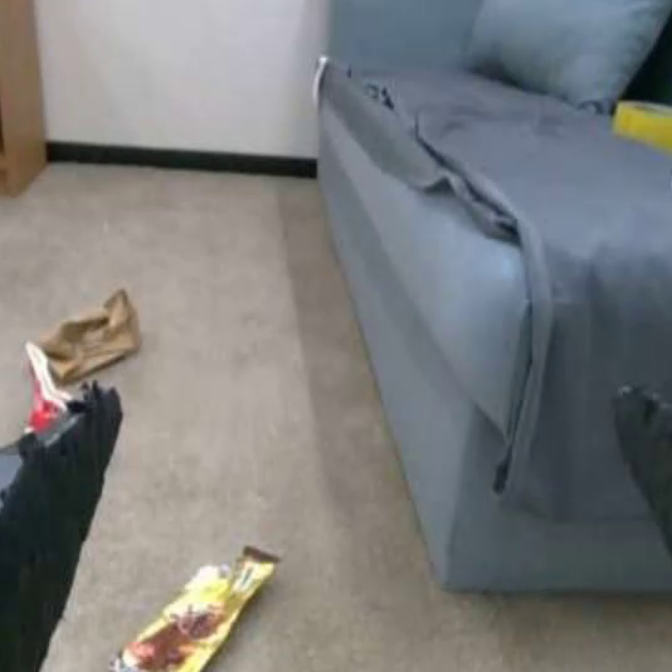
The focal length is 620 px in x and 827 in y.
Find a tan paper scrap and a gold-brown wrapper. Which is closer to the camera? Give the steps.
Tan paper scrap: at (88, 340), depth ≈ 95.5 cm
Gold-brown wrapper: at (185, 642), depth ≈ 58.8 cm
Depths: 58.8 < 95.5
Closer: gold-brown wrapper
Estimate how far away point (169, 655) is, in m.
0.577
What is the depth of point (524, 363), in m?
0.506
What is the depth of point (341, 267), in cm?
134.5
